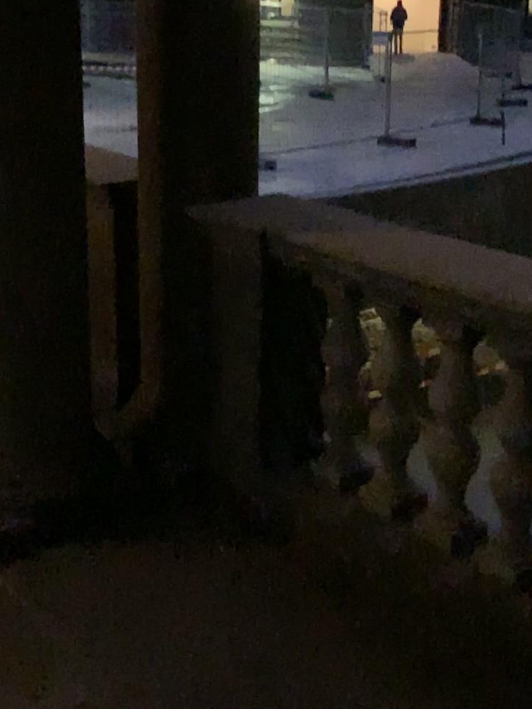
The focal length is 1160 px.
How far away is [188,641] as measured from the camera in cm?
316

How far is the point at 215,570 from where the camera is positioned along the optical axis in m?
3.50

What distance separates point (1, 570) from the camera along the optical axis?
137 inches

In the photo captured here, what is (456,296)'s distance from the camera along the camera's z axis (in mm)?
2915

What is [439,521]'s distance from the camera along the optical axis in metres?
3.20

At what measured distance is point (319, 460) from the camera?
3.56 metres

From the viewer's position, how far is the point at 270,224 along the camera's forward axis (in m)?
3.44

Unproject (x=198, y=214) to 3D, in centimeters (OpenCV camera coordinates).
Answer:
(-22, -46, 375)

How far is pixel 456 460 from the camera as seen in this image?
3.12 meters

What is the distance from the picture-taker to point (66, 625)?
3220mm
